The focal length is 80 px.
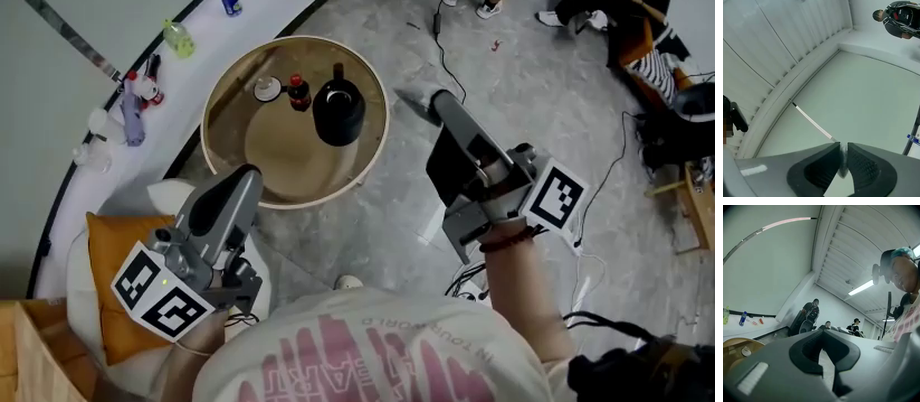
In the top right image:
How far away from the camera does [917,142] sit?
44.8 cm

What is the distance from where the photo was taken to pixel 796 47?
172.1 centimetres

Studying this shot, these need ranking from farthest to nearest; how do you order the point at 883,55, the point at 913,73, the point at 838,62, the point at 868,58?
the point at 838,62 > the point at 868,58 > the point at 883,55 > the point at 913,73

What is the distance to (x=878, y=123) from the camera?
2.934ft

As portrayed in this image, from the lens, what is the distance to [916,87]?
2.652 ft

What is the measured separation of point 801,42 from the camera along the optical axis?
172.1 centimetres

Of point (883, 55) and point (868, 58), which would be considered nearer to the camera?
point (883, 55)

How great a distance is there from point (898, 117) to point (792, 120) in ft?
5.739

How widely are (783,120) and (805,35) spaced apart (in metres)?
1.857

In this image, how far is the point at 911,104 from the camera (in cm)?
75.5

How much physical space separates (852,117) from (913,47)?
201.6 cm

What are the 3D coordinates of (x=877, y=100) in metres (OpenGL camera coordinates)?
(0.818, -0.015, -1.043)

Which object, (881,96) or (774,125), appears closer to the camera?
(881,96)

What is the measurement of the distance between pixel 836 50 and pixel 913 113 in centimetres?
219.8

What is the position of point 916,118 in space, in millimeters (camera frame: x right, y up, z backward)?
(1259, -268, -660)

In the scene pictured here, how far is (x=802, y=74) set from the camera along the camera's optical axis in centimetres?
180.9

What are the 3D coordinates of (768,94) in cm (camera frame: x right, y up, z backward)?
(-116.1, 9.5, -178.5)

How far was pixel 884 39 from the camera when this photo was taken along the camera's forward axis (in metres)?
1.392

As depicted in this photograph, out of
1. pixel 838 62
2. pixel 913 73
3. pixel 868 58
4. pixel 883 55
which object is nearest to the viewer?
pixel 913 73

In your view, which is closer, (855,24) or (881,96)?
(881,96)

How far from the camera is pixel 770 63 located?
1540 mm

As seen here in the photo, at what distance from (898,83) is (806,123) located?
1686 millimetres

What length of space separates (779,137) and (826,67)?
5.767 feet
